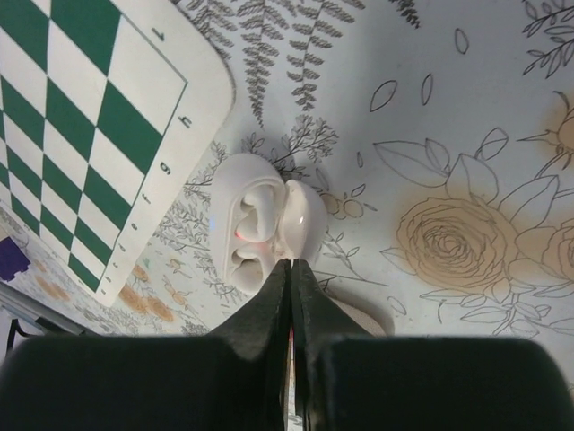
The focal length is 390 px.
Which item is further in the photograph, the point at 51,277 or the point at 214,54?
the point at 51,277

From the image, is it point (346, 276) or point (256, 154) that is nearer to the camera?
point (256, 154)

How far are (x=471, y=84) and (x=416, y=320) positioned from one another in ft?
0.331

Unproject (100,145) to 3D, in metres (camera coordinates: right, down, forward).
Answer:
(-0.105, -0.039, 0.219)

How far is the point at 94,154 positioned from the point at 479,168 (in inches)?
8.10

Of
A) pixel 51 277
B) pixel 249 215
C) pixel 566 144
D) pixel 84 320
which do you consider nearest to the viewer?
pixel 566 144

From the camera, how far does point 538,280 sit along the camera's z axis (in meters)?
0.124

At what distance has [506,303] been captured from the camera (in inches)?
5.34

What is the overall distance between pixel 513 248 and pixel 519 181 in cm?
2.4

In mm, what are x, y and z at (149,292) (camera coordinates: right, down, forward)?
(-109, 61, 307)

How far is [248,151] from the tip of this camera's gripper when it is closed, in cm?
5.1

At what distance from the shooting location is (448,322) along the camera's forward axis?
0.155 m

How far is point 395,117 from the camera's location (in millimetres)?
119

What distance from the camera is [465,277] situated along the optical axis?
139 mm

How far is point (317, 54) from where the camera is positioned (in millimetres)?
122

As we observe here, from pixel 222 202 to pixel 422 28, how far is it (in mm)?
87

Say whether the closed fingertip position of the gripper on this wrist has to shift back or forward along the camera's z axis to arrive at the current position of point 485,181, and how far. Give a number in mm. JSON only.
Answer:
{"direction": "back", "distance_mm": 34}

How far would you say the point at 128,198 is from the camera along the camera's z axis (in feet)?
0.774

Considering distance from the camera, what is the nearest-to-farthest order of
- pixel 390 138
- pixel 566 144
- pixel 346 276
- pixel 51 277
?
1. pixel 566 144
2. pixel 390 138
3. pixel 346 276
4. pixel 51 277

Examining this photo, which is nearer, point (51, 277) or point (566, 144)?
point (566, 144)

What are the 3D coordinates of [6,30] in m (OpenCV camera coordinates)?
(-0.147, -0.097, 0.205)

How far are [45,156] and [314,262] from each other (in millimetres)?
208

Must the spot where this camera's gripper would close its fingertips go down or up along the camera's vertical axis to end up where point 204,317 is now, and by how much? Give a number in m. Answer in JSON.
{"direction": "down", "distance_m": 0.053}

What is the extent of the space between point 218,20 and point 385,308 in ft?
0.436

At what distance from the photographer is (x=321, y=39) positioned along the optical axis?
0.389 feet

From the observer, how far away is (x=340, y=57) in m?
0.118

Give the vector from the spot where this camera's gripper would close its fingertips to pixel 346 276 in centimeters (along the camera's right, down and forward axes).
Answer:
(2.5, 0.7, 2.4)
